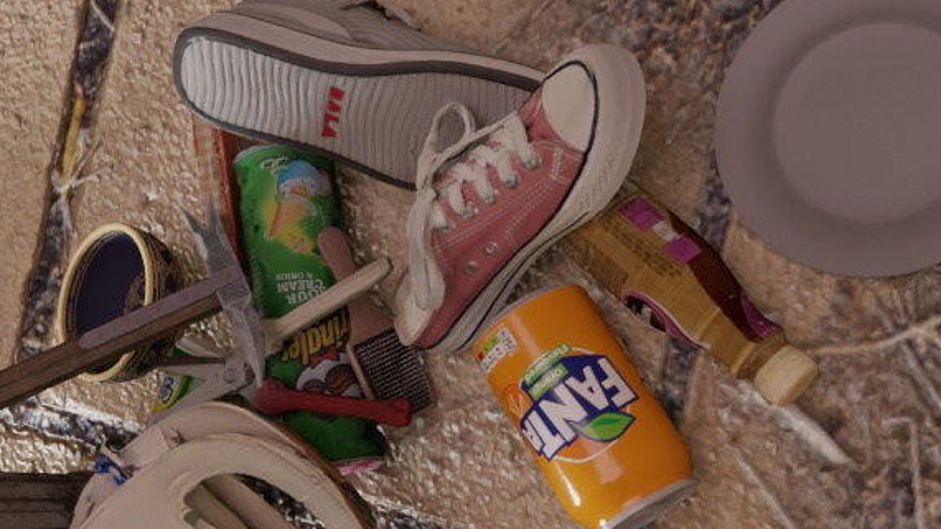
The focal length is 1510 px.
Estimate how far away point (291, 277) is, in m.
0.965
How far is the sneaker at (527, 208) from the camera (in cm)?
89.1
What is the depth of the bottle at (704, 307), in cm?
87.7
